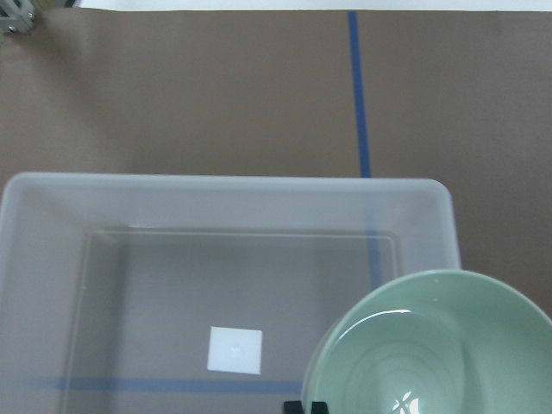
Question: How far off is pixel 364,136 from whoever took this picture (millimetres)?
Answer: From the lens, pixel 364,136 is about 409 millimetres away.

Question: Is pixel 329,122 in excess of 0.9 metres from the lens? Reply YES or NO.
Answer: NO

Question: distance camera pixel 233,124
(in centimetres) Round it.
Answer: The depth of pixel 233,124 is 42 centimetres.

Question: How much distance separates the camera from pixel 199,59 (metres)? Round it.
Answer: Pixel 199,59 is at a depth of 0.44 metres.

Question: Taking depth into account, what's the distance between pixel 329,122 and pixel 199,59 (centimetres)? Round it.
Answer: Pixel 329,122 and pixel 199,59 sit about 16 centimetres from each other.

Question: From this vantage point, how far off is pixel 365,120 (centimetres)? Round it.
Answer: From the lens, pixel 365,120 is about 41 centimetres away.

